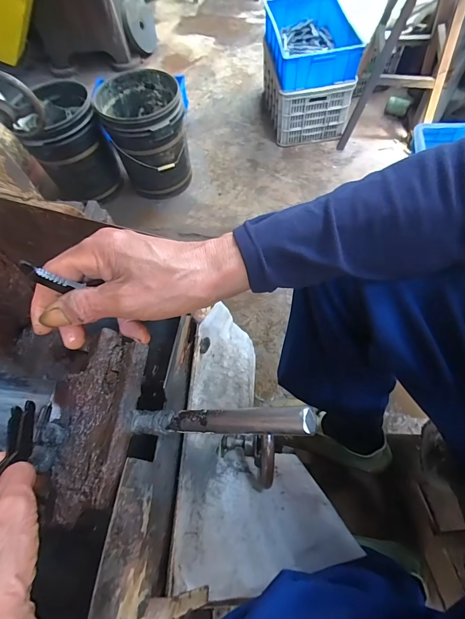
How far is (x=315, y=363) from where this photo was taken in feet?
1.43

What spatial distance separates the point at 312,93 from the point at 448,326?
5.446 ft

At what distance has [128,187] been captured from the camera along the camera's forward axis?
1.69m

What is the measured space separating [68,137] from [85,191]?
0.842 ft

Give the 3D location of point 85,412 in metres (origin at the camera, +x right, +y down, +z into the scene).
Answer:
(-0.139, 0.097, 0.306)

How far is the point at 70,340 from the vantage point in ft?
0.80

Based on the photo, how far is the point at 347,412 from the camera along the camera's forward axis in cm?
49.0

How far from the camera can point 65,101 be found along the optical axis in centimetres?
148.8

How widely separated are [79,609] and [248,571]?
190 mm

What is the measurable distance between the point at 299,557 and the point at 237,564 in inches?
3.51

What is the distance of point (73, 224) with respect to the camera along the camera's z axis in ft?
1.21

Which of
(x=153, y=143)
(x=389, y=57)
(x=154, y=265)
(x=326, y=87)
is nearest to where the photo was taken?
(x=154, y=265)

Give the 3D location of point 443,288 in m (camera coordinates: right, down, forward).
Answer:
(0.180, -0.018, 0.276)

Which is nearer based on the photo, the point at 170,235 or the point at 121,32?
the point at 170,235

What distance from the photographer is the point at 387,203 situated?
228 mm

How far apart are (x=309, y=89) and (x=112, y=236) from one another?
67.22 inches

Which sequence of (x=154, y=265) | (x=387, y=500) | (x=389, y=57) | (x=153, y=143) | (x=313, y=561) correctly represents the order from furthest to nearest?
(x=389, y=57), (x=153, y=143), (x=387, y=500), (x=313, y=561), (x=154, y=265)

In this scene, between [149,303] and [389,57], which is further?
[389,57]

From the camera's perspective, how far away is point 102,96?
1.41 metres

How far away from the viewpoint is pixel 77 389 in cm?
31.1

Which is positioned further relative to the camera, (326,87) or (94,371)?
(326,87)

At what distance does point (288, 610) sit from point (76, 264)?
0.907 feet

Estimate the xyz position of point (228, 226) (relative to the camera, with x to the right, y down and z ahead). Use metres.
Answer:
(-0.021, -0.401, 1.549)
